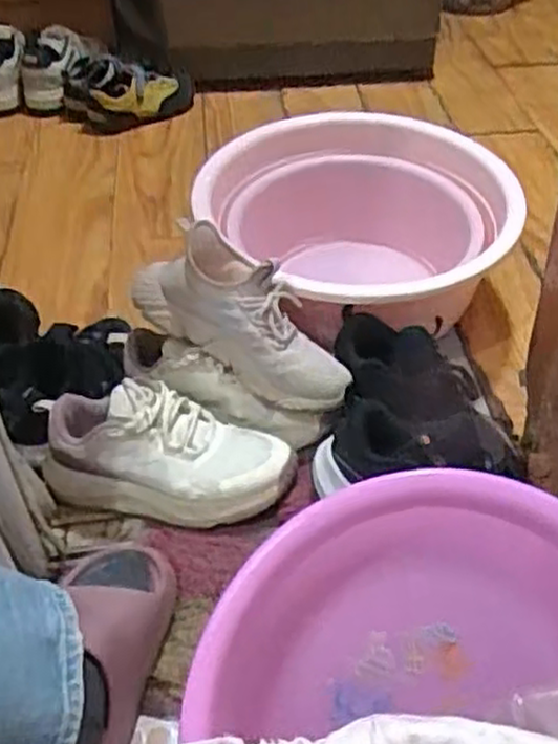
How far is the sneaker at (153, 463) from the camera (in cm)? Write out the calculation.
Opposite edges: (47, 428), (294, 475)
Actual size across the line of sight ≈ 24.8 cm
Apparent size = sqrt((294 - 47)^2 + (475 - 428)^2) = 251 px
Focal length ≈ 820 px
Distance = focal length * actual size / apparent size = 820 * 24.8 / 251 = 81.0 cm
